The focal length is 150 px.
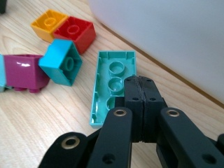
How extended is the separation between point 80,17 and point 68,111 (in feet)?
0.437

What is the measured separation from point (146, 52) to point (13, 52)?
15.7 centimetres

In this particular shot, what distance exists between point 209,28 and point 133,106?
2.38 inches

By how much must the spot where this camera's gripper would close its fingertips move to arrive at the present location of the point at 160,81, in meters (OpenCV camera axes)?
(0.029, -0.009, 0.032)

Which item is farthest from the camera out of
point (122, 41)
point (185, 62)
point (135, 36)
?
point (122, 41)

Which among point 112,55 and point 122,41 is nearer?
point 112,55

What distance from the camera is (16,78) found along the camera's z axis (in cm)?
14.7

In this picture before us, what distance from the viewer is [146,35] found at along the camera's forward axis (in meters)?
0.129

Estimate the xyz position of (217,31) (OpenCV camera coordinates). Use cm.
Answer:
(5.7, -2.8, 7.7)

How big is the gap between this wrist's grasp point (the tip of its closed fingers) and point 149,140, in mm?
38

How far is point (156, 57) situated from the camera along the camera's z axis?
5.48 inches

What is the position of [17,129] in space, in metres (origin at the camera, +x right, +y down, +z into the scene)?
(-0.082, 0.040, 0.140)

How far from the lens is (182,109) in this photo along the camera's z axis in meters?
0.127

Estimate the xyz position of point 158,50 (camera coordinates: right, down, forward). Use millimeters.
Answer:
(41, -29, 129)

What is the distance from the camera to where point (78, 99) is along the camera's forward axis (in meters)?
0.147

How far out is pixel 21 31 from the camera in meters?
0.210

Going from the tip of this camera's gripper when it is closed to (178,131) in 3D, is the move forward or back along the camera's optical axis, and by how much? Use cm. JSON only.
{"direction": "back", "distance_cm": 5.3}

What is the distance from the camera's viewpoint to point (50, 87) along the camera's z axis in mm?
158

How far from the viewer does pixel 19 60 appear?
0.465ft

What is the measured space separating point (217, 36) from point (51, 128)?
5.52 inches

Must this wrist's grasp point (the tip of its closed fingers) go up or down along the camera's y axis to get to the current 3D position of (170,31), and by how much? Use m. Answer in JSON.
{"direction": "up", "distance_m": 0.043}

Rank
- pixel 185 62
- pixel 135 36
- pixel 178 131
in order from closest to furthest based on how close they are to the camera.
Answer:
pixel 178 131, pixel 185 62, pixel 135 36

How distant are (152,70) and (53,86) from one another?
0.331 ft

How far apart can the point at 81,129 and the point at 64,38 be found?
93mm

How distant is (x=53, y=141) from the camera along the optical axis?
130mm

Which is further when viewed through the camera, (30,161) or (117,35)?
(117,35)

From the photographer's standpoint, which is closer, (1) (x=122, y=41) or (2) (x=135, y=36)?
(2) (x=135, y=36)
